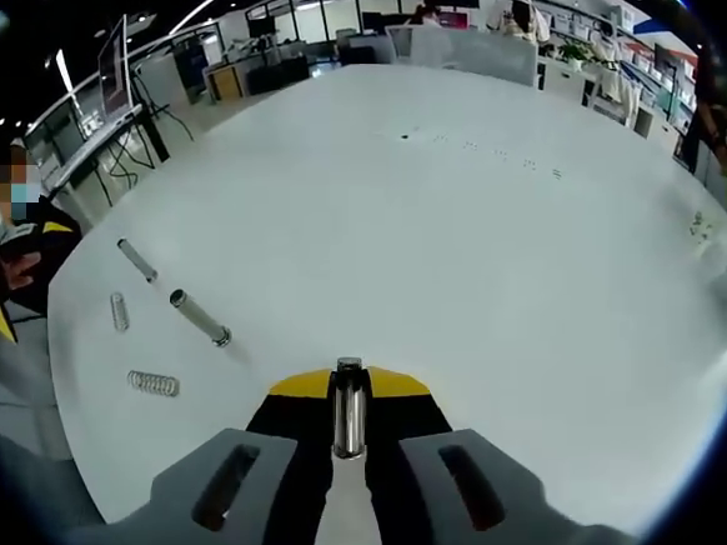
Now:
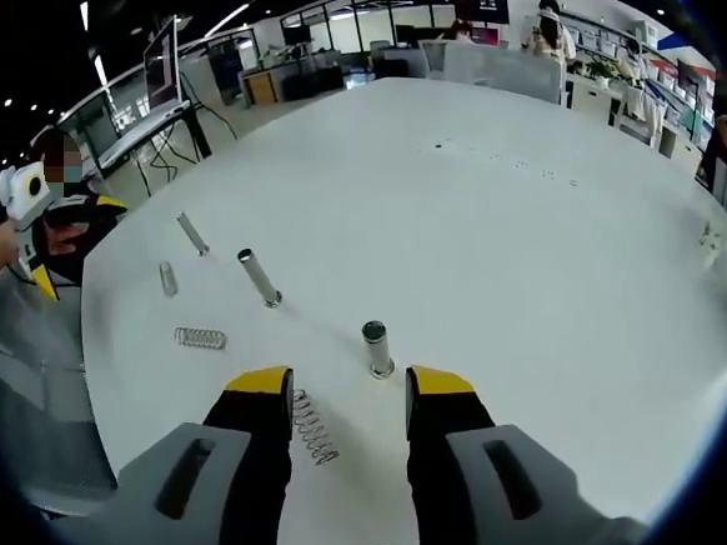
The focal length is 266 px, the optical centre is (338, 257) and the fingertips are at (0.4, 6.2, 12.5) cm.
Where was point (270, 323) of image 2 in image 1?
[220, 365]
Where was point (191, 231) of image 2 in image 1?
[136, 258]
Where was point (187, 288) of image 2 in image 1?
[138, 323]
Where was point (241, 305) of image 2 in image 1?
[189, 346]
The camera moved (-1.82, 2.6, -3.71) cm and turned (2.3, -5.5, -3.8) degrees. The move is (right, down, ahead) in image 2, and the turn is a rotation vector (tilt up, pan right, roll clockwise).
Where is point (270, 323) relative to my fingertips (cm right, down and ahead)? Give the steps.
Match in image 1: (220, 365)
Lens distortion: too large to triangulate
Depth by eye ≈ 20.6 cm
Right of the camera ≈ -5.5 cm
Down from the camera ≈ 5.4 cm
From the fingertips = (right, down, depth) − fingertips = (-5.5, 5.4, 20.6) − (0.4, 6.2, 12.5) = (-5.9, -0.8, 8.1) cm
Between the fingers? no
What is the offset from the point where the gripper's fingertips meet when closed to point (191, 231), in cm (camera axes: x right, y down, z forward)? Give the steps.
Match in image 1: (136, 258)
Lens distortion: significant, but it mostly cancels in the depth
Without the rotation = (136, 258) rotated by (-2.3, 5.5, 3.8) degrees = (174, 257)
Shift in y = 257 − 231 = 26 px
Pixels from centre = 257 − 257 = 0 px
Depth = (focal length × move down − pixels from centre × move ahead) / shift = (266 × 2.6 − 0 × (-3.71)) / 26 = (691.6 − 0) / 26 = 691.6 / 26 = 26.6 cm
Right of the camera ≈ -16.5 cm
Down from the camera ≈ -2.8 cm
From the fingertips = (right, down, depth) − fingertips = (-16.5, -2.8, 26.6) − (0.4, 6.2, 12.5) = (-16.9, -9.0, 14.1) cm
Between the fingers? no
